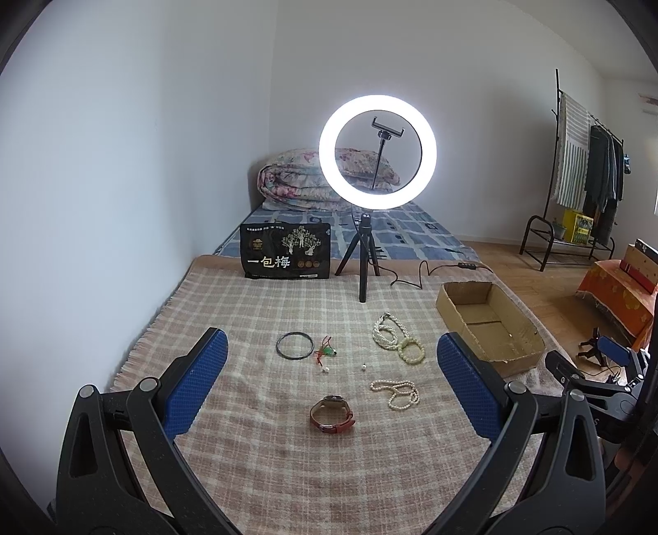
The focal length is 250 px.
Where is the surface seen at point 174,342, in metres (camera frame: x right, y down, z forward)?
(-0.306, 0.162, 0.410)

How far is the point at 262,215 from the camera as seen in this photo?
1.235 m

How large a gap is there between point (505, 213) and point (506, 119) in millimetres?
825

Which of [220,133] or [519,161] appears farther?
[519,161]

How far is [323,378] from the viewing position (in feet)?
1.268

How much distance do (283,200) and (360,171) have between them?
423 millimetres

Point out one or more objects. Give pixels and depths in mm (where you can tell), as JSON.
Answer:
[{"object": "pale yellow bead bracelet", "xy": [411, 350]}, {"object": "black pouch", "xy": [286, 255], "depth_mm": 645}, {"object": "coiled white bead necklace", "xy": [385, 330]}, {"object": "smaller pearl strand", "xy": [396, 393]}, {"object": "lit ring light", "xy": [377, 151]}, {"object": "dark bangle", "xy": [293, 347]}]

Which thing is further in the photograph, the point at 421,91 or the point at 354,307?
the point at 421,91

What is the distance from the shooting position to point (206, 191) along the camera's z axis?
74.8 cm

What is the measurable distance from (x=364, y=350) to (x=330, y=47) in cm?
182.6

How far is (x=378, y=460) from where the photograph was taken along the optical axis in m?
0.252

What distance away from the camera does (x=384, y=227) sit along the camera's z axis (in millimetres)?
1140

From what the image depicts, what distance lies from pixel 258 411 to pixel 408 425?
221mm

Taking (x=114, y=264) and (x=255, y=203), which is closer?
(x=114, y=264)

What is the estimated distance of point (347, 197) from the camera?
549 millimetres

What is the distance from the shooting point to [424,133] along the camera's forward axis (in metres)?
0.468

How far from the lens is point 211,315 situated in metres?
0.504

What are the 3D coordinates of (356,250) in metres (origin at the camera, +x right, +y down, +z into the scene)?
(0.095, -0.032, 0.890)
